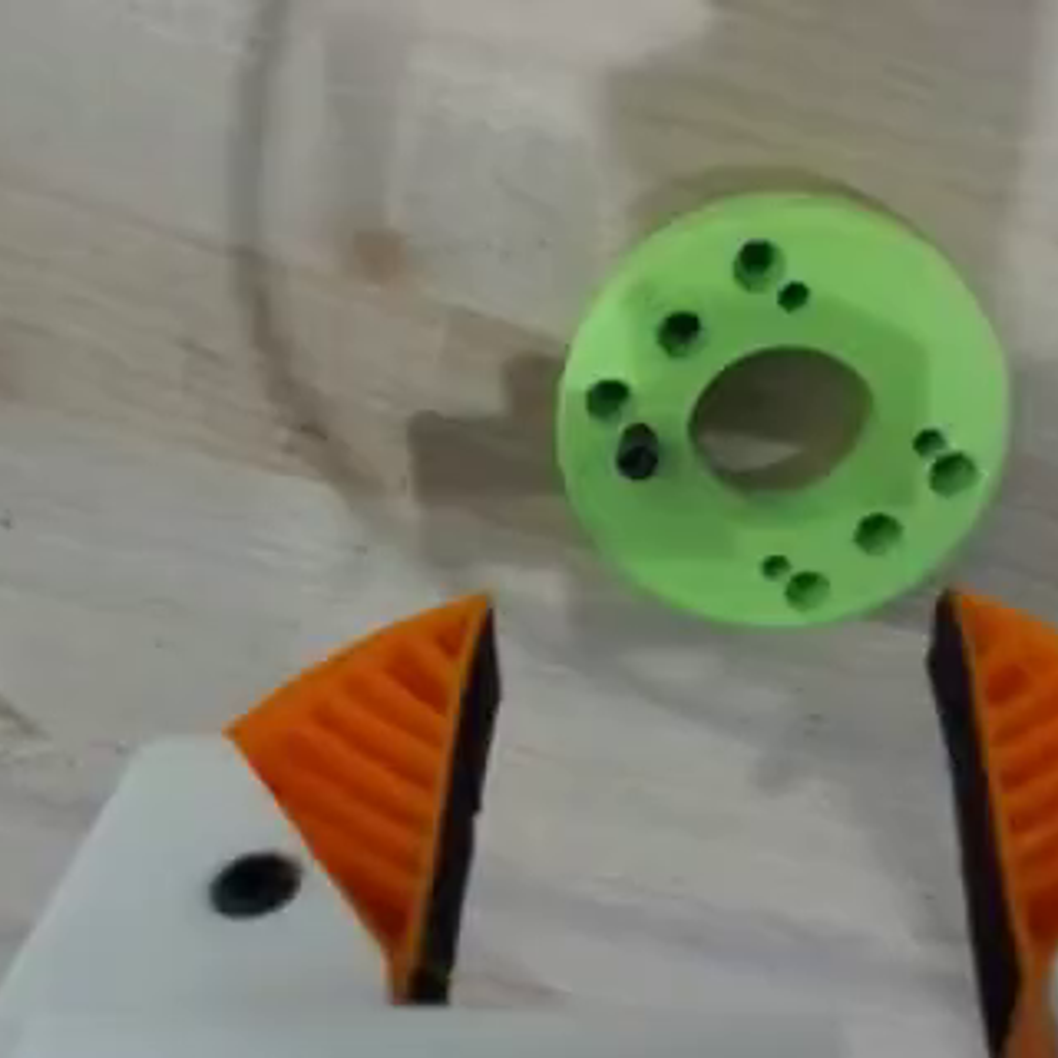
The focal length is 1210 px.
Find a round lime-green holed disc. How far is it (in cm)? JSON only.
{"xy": [785, 269], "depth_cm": 22.2}
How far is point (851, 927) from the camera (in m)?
0.324
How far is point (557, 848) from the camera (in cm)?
31.1
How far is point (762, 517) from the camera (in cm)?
24.8
